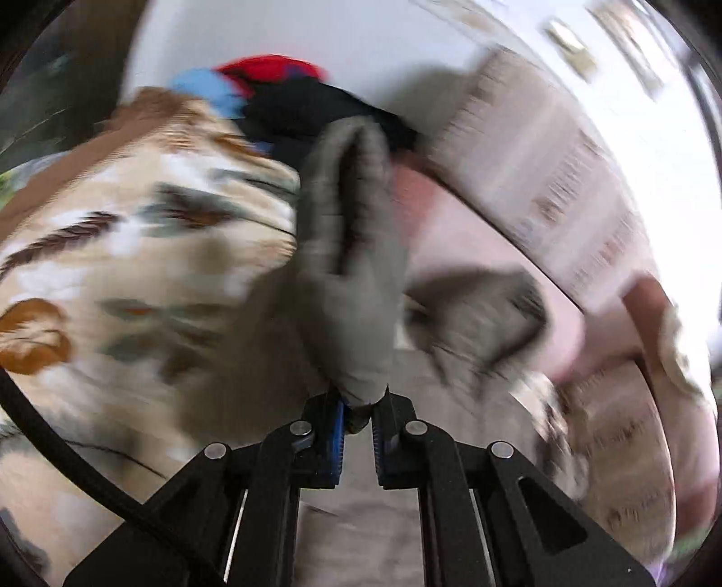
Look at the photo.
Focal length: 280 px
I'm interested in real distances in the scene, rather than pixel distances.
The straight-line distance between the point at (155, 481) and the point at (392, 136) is 0.654 metres.
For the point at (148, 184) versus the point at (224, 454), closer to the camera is the point at (224, 454).
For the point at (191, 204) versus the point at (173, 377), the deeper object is the point at (191, 204).
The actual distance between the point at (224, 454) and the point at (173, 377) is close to 0.224 metres.
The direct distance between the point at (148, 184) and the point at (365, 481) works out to 0.482 metres.
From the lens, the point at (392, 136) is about 0.493 metres away.
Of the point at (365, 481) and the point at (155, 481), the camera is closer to the point at (155, 481).
